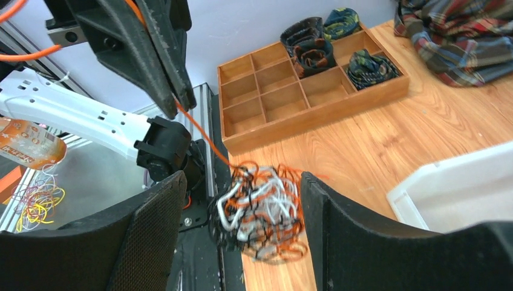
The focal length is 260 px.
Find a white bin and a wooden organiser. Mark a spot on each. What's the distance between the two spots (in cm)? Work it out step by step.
White bin: at (455, 194), depth ≈ 34.4 cm
Wooden organiser: at (276, 105), depth ≈ 55.3 cm
Difference across the image ≈ 26.5 cm
Depth difference = 55.3 - 34.4 = 20.9 cm
Total distance = √(difference across the image² + depth difference²) = √(26.5² + 20.9²) = 33.7 cm
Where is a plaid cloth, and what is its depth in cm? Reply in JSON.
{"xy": [458, 30], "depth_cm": 46.8}
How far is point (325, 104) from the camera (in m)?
0.458
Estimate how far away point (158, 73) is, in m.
0.102
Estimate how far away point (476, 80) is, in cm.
42.3
